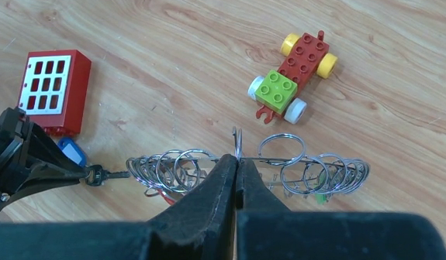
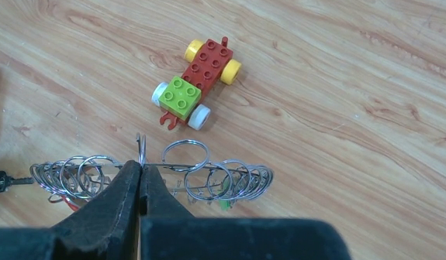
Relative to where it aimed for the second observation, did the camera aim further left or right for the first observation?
Left.
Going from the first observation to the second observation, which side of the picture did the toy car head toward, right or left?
Left.
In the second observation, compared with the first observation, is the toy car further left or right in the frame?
Left.
